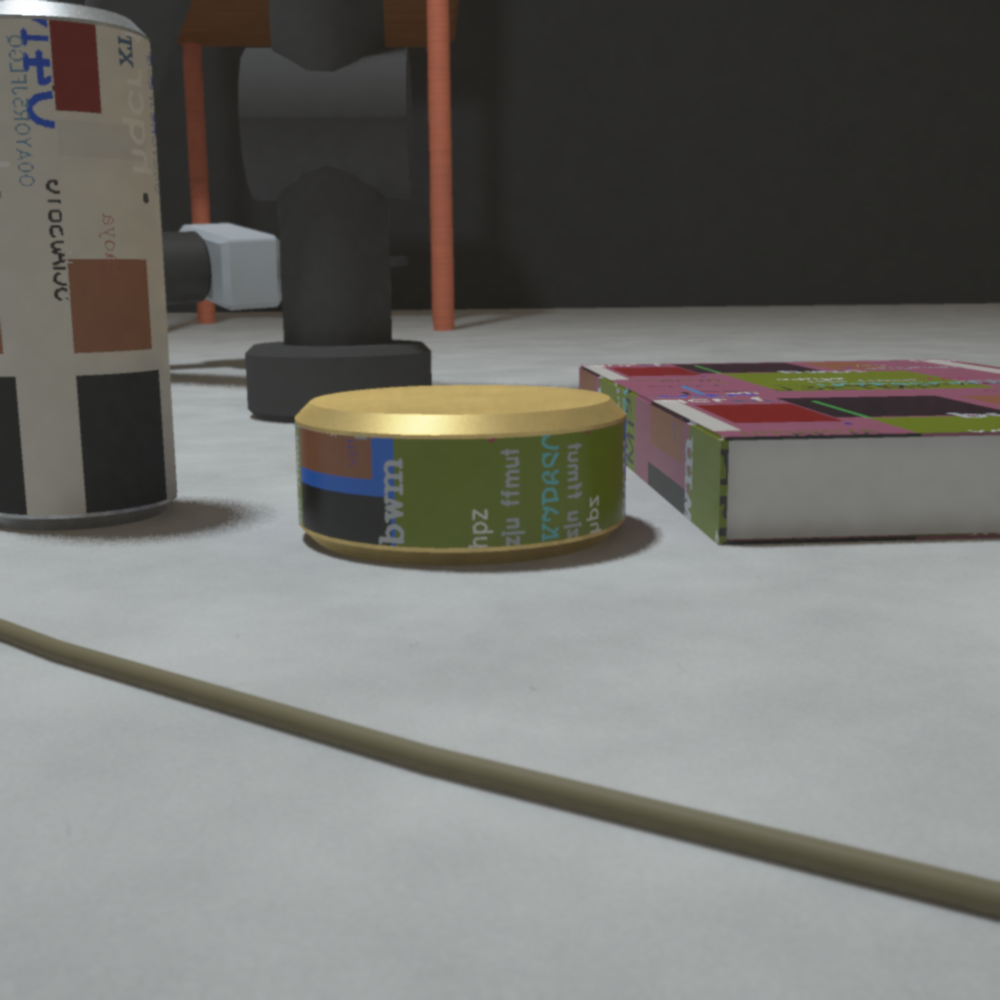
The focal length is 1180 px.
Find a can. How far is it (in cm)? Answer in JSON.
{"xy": [461, 472], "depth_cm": 26.4}
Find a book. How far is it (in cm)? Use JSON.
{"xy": [815, 446], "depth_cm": 28.9}
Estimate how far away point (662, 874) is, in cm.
13.0
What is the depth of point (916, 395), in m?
0.38
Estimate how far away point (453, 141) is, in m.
2.58
